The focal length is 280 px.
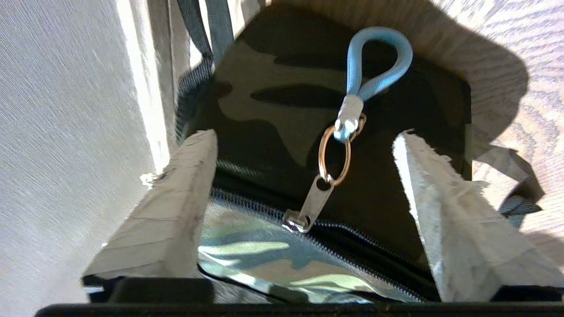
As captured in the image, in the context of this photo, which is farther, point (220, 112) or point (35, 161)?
point (35, 161)

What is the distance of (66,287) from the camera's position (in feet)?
1.495

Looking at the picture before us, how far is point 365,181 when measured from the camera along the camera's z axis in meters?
0.171

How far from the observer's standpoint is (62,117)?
25.8 centimetres

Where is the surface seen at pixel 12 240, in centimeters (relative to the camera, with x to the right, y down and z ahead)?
(-27.3, 8.2, 28.2)

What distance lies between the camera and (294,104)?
0.605 ft

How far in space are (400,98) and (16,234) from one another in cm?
38.6

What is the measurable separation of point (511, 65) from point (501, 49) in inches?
0.70

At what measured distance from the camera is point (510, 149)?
0.273 m

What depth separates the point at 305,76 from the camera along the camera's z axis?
0.199 metres

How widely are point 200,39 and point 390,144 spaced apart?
181 mm

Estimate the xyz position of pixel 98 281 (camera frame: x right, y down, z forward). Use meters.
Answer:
(-0.041, 0.027, 0.062)

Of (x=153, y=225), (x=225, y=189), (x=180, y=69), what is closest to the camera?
(x=153, y=225)

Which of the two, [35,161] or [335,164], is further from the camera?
[35,161]

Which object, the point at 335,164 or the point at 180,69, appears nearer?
the point at 335,164

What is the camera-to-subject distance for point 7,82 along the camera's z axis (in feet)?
0.641

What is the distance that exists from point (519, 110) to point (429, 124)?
111mm

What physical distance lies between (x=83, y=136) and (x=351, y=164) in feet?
0.951

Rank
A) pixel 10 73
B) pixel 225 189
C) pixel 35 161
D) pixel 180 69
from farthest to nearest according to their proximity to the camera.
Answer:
1. pixel 180 69
2. pixel 35 161
3. pixel 10 73
4. pixel 225 189

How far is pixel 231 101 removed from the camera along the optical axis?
18.1cm

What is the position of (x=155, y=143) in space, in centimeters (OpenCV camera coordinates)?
(-21.9, -2.7, 48.5)

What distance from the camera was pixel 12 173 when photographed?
0.239 metres

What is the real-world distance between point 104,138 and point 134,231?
1.066 feet
